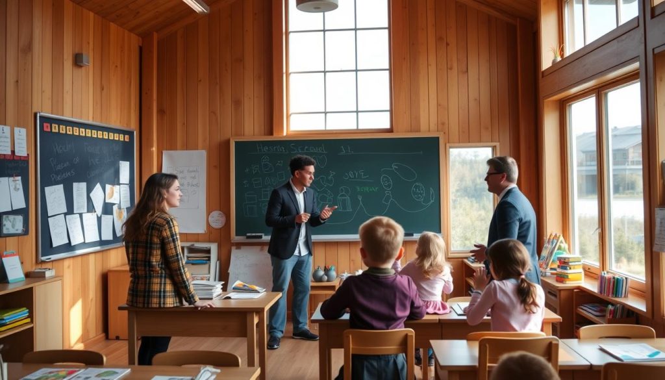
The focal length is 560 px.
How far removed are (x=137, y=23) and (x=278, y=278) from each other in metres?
3.08

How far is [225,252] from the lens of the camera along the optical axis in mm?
6031

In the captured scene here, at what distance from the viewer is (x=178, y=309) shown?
3238mm

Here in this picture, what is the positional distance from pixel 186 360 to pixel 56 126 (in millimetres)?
3187

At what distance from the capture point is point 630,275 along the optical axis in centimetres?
428

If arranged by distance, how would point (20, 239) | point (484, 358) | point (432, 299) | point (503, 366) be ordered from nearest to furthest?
1. point (503, 366)
2. point (484, 358)
3. point (432, 299)
4. point (20, 239)

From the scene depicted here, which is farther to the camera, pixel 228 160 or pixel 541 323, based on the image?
pixel 228 160

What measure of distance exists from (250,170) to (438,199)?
2.00 metres

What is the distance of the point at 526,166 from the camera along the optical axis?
5.75m

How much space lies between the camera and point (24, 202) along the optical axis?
4.31 meters

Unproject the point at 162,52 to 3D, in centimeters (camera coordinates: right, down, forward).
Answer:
(-188, -152, 622)

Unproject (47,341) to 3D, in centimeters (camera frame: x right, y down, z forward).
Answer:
(-211, 112, 416)

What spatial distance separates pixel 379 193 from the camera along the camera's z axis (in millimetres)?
5859

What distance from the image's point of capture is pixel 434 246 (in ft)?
11.1

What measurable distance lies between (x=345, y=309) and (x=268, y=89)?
3626 millimetres

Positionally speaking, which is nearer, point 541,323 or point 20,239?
point 541,323

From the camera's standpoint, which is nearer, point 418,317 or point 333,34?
point 418,317

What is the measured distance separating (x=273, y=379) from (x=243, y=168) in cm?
252

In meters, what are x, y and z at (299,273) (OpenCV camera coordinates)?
(-0.30, 0.75, 5.08)

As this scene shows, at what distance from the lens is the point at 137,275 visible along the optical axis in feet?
10.4

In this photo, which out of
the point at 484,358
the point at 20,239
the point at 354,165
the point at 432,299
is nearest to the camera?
the point at 484,358

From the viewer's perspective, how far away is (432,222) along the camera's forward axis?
5.81 meters

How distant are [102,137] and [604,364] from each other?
4.71 m
